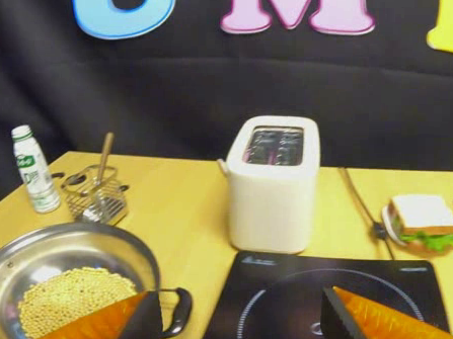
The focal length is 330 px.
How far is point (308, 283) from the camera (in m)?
0.370
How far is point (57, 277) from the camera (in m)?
0.381
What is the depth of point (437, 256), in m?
0.432
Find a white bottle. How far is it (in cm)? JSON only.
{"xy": [33, 169], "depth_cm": 53.2}
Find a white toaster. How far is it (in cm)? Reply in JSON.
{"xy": [273, 162], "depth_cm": 44.9}
